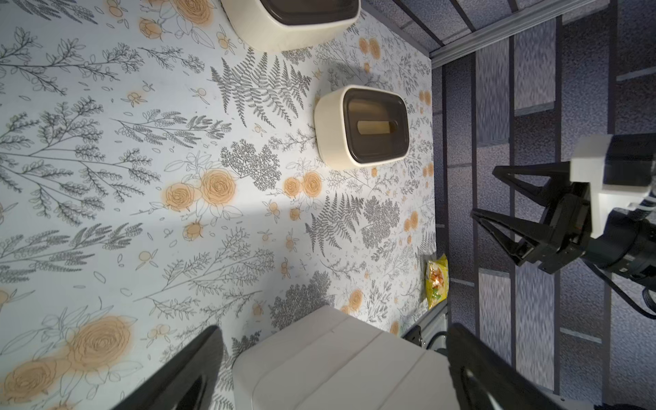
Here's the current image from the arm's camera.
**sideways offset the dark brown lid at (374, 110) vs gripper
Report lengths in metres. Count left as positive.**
-0.074

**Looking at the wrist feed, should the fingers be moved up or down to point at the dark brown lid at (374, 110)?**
up

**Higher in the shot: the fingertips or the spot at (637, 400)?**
the fingertips

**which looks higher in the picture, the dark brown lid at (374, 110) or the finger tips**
the dark brown lid at (374, 110)

